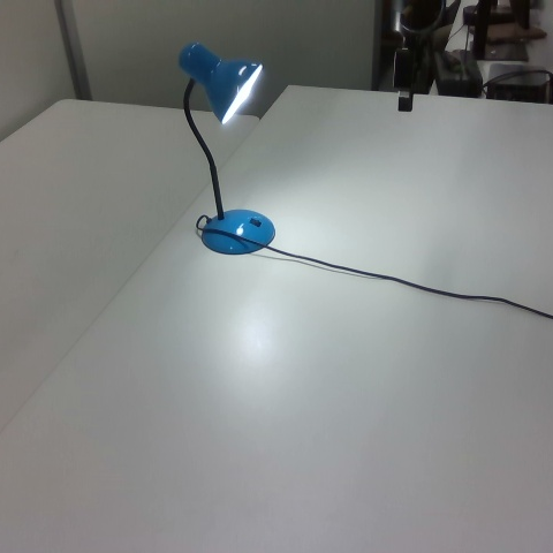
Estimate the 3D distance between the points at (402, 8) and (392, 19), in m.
0.030
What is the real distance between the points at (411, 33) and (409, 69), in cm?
5.4
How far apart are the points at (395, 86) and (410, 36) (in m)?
0.075
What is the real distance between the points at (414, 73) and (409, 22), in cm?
7.5
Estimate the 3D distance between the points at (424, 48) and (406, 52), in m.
0.052
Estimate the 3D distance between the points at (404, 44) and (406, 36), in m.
0.012
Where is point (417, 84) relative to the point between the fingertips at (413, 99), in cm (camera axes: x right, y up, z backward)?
1.4, 3.2, -2.7
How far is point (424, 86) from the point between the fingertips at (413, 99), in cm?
4.4
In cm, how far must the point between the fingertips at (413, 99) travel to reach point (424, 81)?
4.6
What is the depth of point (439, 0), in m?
1.030
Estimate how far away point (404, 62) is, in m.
1.041
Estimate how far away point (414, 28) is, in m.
1.039
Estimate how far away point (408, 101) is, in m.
1.088
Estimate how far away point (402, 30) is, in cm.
104.8
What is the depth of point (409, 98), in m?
1.091
